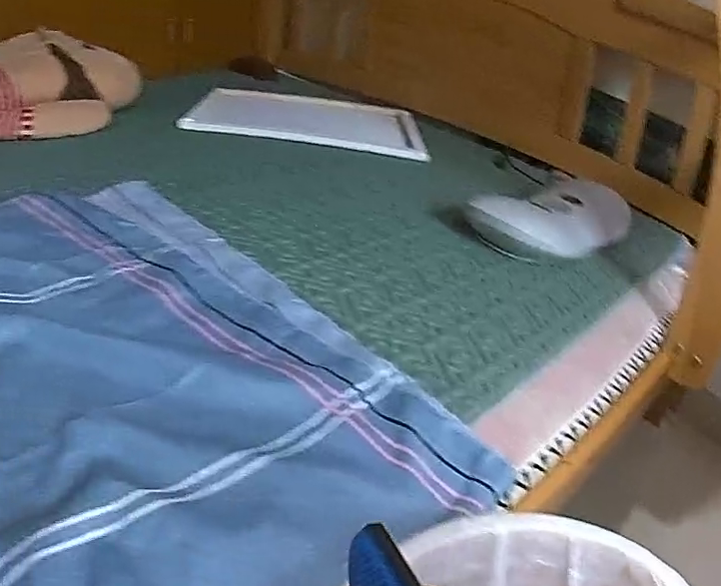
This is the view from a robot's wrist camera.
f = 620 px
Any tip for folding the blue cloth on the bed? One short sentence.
Grip it by two corners and lift it slowly so it doesn't bunch up.
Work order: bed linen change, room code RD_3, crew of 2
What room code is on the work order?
RD_3
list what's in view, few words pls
Wooden bed, green mat, blue striped cloth, white framed board, white rounded device, plush-looking item, whitish bin, blue object
Can you measure the spot at (x=276, y=50) to the blue striped sheet near (x=96, y=376), in metres?
1.63 metres
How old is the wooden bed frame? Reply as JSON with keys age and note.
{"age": null, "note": "can't tell the age from a photo"}
